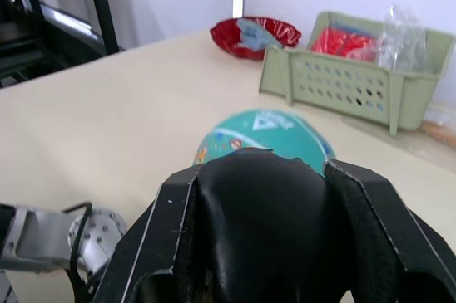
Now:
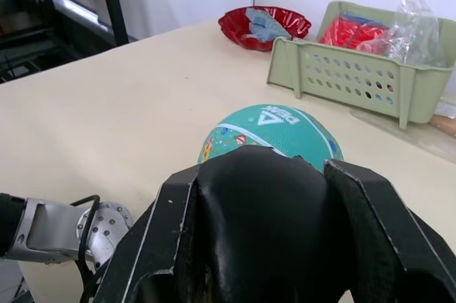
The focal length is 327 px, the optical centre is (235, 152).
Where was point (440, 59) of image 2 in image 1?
[427, 67]
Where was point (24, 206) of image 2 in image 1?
[13, 213]
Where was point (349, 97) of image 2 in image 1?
[340, 104]
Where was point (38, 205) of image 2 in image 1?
[28, 212]
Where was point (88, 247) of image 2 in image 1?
[80, 255]
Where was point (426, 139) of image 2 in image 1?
[416, 144]
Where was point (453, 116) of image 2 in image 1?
[442, 122]
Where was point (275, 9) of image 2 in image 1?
[266, 19]
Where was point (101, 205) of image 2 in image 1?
[93, 212]
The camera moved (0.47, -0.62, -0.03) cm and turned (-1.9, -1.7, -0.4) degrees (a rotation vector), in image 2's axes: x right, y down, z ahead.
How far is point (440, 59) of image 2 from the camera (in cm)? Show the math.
In image 1: (427, 67)
Lens distortion: small
Corrected for the turn = (427, 67) rotated by (1.9, 1.7, 0.4) degrees = (443, 55)
Parallax in y = 55 − 59 = -4 px, too small to triangulate
Depth ≈ 54.4 cm
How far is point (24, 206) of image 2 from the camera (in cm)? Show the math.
In image 1: (13, 213)
Lens distortion: small
Corrected for the turn = (13, 213) rotated by (1.9, 1.7, 0.4) degrees = (28, 199)
Parallax in y = 199 − 206 = -7 px, too small to triangulate
Depth ≈ 32.0 cm
